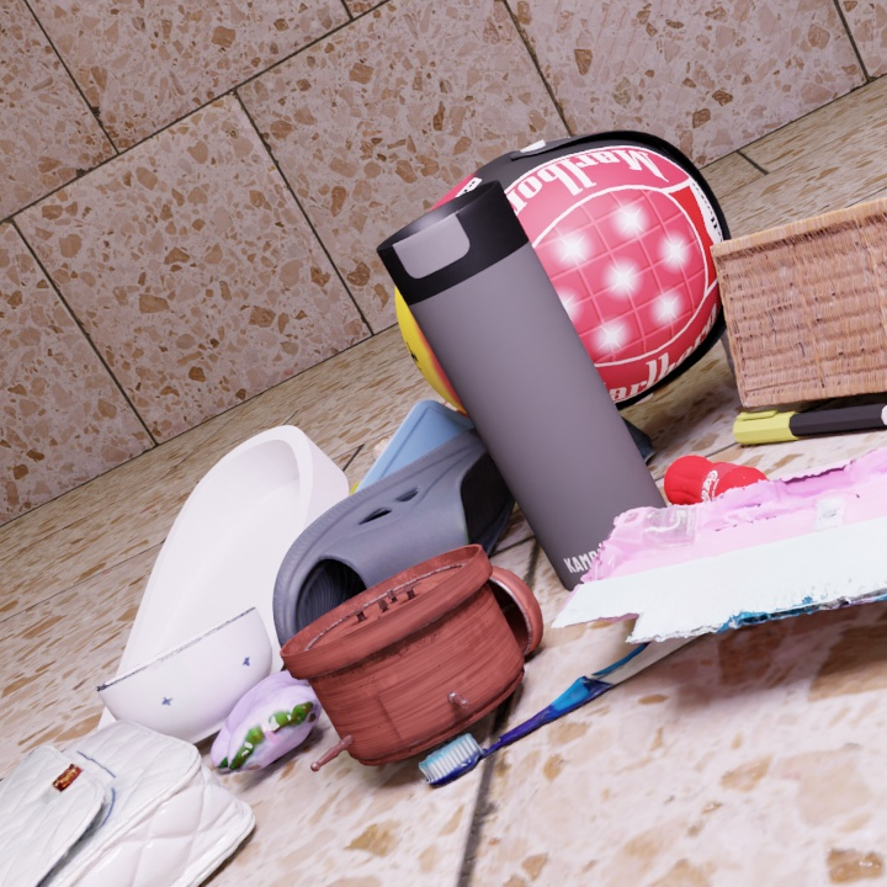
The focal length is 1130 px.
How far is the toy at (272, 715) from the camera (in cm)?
69.3
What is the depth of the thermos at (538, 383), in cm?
68.4
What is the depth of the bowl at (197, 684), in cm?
75.9
